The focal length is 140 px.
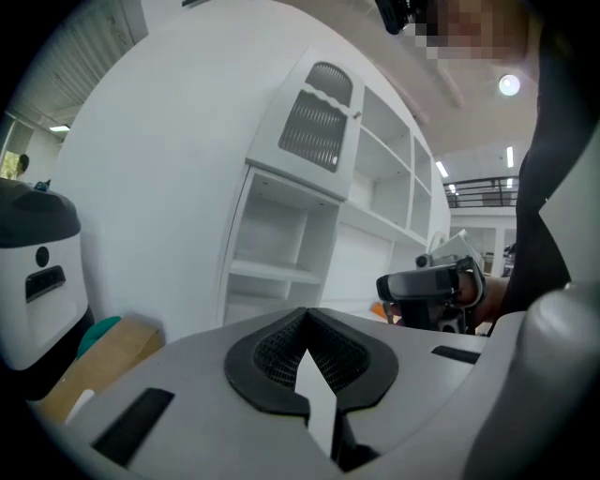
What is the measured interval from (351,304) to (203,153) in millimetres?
1052

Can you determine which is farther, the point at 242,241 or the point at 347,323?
the point at 242,241

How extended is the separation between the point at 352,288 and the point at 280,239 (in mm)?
522

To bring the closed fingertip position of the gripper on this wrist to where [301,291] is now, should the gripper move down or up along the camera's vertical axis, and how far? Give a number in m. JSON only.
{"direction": "down", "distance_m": 0.136}

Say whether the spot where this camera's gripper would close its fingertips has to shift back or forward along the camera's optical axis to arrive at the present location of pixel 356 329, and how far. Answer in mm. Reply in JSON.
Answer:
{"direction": "back", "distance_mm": 39}

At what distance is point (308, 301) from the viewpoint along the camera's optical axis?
444mm

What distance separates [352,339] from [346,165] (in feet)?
1.464

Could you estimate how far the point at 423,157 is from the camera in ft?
2.392

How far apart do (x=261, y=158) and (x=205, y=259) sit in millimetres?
412

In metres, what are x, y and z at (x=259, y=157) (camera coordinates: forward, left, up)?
(0.294, 0.103, 0.190)

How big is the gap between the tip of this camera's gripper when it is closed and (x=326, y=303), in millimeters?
686

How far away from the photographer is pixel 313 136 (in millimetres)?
352

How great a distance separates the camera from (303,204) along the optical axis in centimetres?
50.7

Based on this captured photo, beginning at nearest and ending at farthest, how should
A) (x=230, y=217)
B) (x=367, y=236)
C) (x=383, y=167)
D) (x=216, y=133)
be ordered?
(x=230, y=217)
(x=216, y=133)
(x=383, y=167)
(x=367, y=236)

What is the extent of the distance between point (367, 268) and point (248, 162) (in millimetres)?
836

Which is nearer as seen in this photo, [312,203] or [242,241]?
[312,203]

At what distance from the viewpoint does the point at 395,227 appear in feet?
1.755

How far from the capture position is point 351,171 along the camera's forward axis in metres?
0.401

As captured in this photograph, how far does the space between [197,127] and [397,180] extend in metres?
0.986

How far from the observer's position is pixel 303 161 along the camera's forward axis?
13.35 inches

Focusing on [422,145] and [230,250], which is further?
[422,145]

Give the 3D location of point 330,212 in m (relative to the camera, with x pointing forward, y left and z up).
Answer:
(0.452, -0.087, 0.090)

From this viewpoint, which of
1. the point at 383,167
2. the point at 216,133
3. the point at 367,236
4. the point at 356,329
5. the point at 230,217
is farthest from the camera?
the point at 367,236

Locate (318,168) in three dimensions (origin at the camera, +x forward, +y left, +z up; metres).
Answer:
(0.357, -0.040, 0.193)

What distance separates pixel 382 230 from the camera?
64.2 centimetres

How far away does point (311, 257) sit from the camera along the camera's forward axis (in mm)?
500

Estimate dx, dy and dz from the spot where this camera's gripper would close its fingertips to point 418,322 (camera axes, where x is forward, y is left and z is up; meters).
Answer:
(0.012, -0.123, -0.042)
